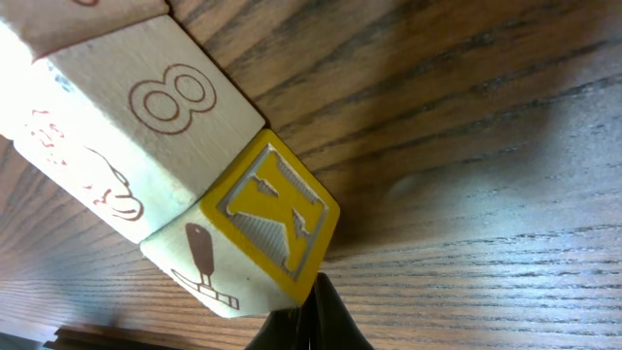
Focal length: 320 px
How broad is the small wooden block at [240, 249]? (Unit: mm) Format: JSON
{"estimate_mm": 40}

